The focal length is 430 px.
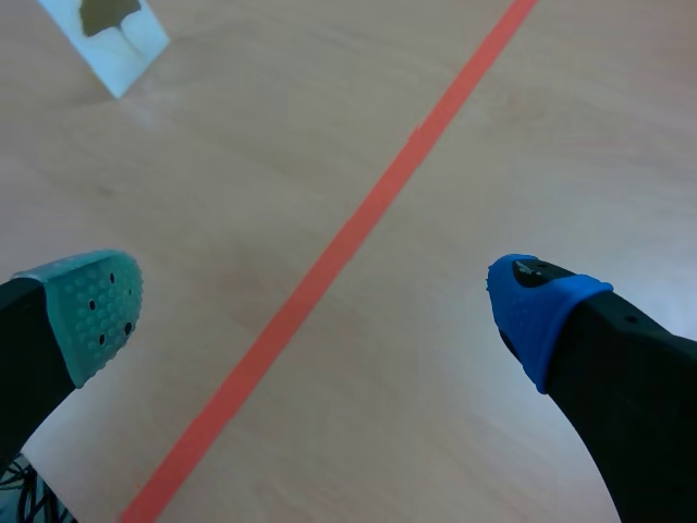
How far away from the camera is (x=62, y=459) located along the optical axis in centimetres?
27.3

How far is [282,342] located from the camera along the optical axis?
28.7 centimetres

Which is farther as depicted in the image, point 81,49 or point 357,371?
point 81,49

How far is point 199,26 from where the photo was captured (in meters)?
0.459

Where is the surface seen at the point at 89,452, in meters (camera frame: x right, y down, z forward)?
(-0.172, 0.125, 0.272)

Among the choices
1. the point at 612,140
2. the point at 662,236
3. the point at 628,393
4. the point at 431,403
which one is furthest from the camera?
the point at 612,140

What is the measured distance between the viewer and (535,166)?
1.047 ft

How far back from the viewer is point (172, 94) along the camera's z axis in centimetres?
41.6

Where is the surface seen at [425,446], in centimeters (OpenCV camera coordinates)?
(4.1, 10.9, 24.8)

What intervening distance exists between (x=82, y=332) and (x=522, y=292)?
9.8cm

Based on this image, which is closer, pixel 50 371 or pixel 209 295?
pixel 50 371

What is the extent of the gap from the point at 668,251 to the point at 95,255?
32.2cm

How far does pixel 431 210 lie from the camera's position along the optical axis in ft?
1.034

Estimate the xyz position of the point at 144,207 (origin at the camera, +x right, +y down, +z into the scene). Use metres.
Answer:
(-0.178, -0.044, 0.357)

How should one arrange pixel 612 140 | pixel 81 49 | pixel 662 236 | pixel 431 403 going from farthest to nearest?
pixel 81 49, pixel 612 140, pixel 662 236, pixel 431 403

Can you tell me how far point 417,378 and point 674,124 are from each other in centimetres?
27.3

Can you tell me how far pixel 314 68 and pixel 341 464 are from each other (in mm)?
339

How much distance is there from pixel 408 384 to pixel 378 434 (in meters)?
0.035

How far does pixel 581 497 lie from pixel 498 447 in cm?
4.8

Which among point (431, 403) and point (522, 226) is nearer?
point (431, 403)

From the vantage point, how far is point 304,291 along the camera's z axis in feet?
0.989

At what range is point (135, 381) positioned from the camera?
29.0 cm

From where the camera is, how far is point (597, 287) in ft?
0.278
